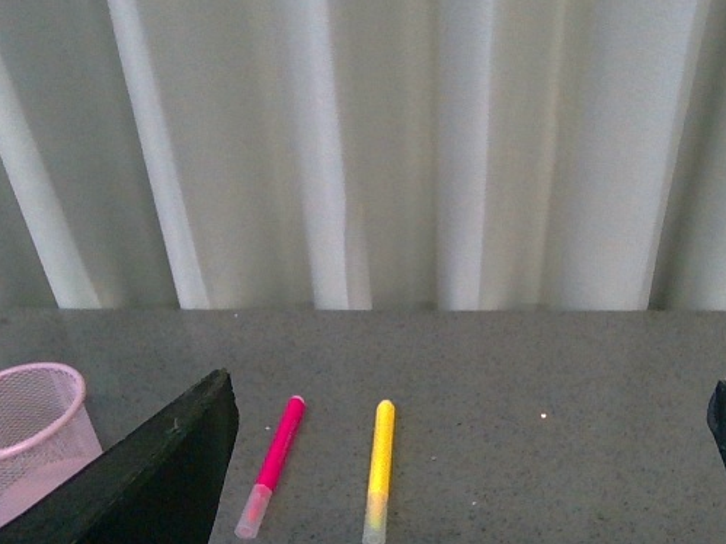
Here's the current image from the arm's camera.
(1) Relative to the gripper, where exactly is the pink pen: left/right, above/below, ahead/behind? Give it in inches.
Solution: left by 4.8; down by 11.5; forward by 8.4
